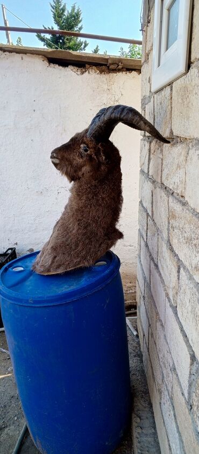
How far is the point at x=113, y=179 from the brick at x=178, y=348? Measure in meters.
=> 0.65 m.
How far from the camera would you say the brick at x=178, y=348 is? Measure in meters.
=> 1.10 m.
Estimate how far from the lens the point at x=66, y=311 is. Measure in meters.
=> 1.24 m.
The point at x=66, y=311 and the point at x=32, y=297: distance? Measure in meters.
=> 0.13 m.
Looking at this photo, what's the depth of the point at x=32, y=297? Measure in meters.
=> 1.24 m.
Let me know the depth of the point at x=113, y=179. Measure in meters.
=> 1.35 m.
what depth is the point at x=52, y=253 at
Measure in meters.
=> 1.41 m.
